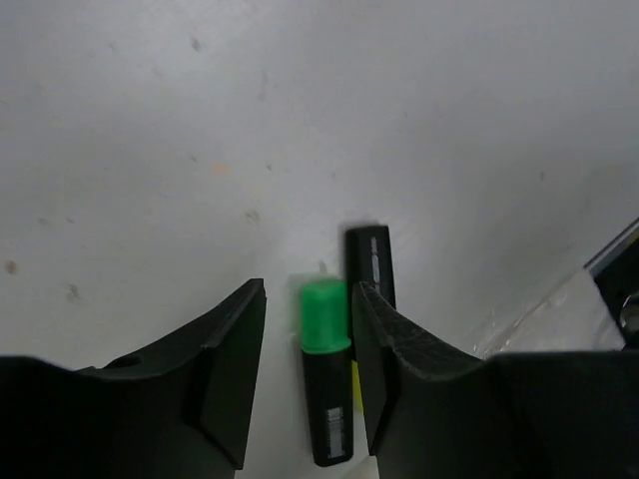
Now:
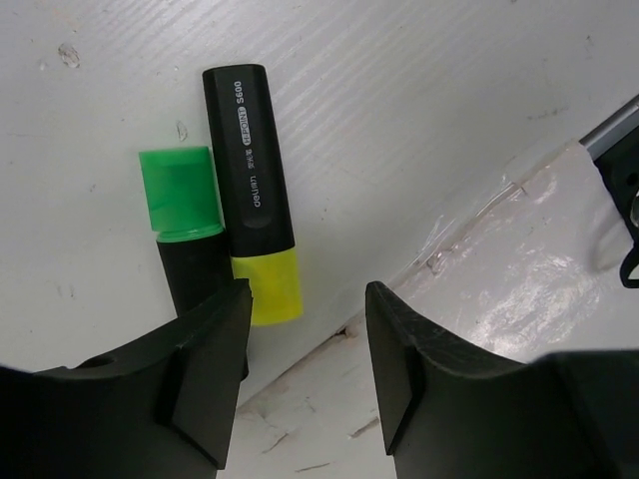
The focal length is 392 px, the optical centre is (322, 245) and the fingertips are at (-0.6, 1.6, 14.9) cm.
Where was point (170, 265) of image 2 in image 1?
[308, 373]
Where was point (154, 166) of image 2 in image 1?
[309, 298]
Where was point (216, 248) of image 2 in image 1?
[345, 361]
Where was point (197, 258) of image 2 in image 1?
[330, 367]
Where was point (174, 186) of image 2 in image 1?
[321, 312]
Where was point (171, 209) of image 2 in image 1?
[317, 329]
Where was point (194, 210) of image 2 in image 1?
[333, 330]
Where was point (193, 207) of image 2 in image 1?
[333, 327]
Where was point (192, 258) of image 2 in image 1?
[326, 367]
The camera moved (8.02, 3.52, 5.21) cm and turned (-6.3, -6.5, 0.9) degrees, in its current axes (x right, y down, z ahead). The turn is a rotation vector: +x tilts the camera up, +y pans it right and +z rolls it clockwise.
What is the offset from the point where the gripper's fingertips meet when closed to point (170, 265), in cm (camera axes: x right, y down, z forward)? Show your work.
Match in image 1: (308, 373)
Lens distortion: small
Without the rotation = (308, 373) rotated by (6.3, 6.5, -0.9) degrees = (354, 327)
Parallax in x = 354 - 170 = 184 px
Pixels from centre = 354 - 322 = 32 px
Depth = (focal length * move right - pixels from centre * move ahead) / parallax = (392 * 8.02 - 32 * 5.21) / 184 = (3143.84 - 166.72) / 184 = 2977.12 / 184 = 16.2 cm
Right of the camera = (x - centre x) * depth / focal length = (170 - 322) * 16.2 / 392 = -6.3 cm
Down from the camera = (y - centre y) * depth / focal length = (265 - 245) * 16.2 / 392 = 0.8 cm
From the fingertips = (right, down, depth) - fingertips = (-6.3, 0.8, 16.2) - (-0.6, 1.6, 14.9) = (-5.7, -0.8, 1.3) cm
Would the fingertips close on that exact spot? no
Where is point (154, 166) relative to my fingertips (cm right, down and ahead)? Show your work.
Match in image 1: (309, 298)
Lens distortion: small
Without the rotation = (309, 298) rotated by (6.3, 6.5, -0.9) degrees = (354, 254)
Parallax in x = 354 - 154 = 200 px
Pixels from centre = 354 - 322 = 32 px
Depth = (focal length * move right - pixels from centre * move ahead) / parallax = (392 * 8.02 - 32 * 5.21) / 200 = (3143.84 - 166.72) / 200 = 2977.12 / 200 = 14.9 cm
Right of the camera = (x - centre x) * depth / focal length = (154 - 322) * 14.9 / 392 = -6.4 cm
Down from the camera = (y - centre y) * depth / focal length = (166 - 245) * 14.9 / 392 = -3.0 cm
From the fingertips = (right, down, depth) - fingertips = (-6.4, -3.0, 14.9) - (-0.6, 1.6, 14.9) = (-5.8, -4.6, 0.0) cm
Would the fingertips close on that exact spot? no
